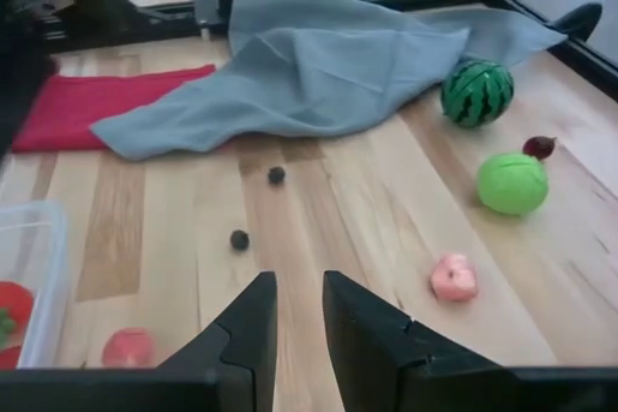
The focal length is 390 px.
How far from the camera would you say the bright green ball near (513, 183) is in mm? Answer: 294
Before I pick it up, is the dark green striped melon ball near (478, 91) wider than 100mm? Reply YES or NO. Answer: NO
Next, the distance between the bright green ball near (513, 183) and the dark green striped melon ball near (478, 91). Use mm. Answer: 103
